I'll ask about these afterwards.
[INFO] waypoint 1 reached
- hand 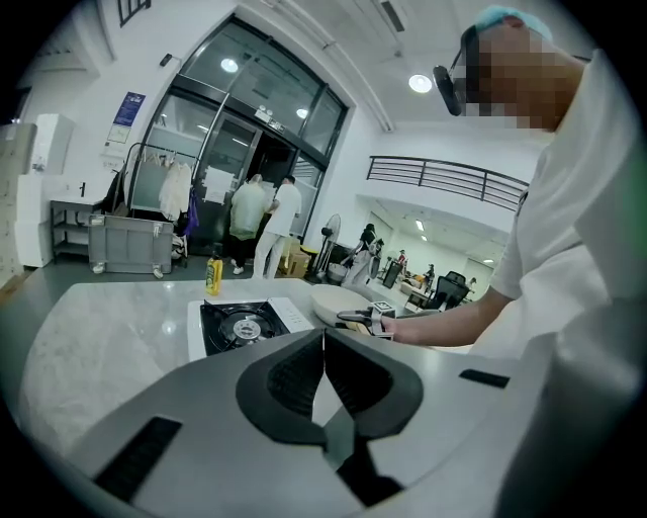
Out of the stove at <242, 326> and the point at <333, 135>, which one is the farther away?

The point at <333, 135>.

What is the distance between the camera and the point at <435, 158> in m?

2.8 m.

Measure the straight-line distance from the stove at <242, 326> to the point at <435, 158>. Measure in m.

4.7 m.

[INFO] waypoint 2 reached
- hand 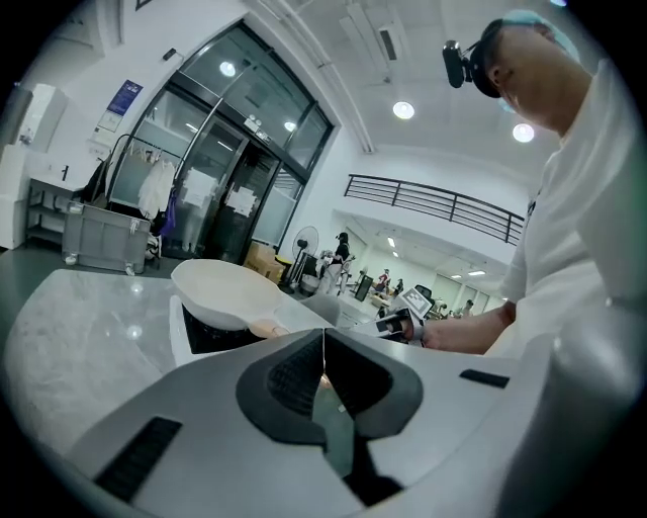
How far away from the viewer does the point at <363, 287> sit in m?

5.5 m.

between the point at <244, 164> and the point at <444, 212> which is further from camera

The point at <444, 212>.

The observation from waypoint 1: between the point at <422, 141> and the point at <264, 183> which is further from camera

The point at <422, 141>.

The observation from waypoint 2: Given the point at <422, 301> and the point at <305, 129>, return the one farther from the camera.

The point at <305, 129>.

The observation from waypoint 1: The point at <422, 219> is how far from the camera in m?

3.8 m.

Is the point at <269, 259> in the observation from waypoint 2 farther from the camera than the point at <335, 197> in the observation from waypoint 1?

Nope.

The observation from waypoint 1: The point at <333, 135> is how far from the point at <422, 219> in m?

3.3 m.

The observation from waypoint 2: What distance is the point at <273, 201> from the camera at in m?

3.2 m.

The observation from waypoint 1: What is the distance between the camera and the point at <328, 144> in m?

3.3 m.

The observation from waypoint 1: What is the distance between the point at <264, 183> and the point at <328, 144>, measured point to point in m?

2.0 m.

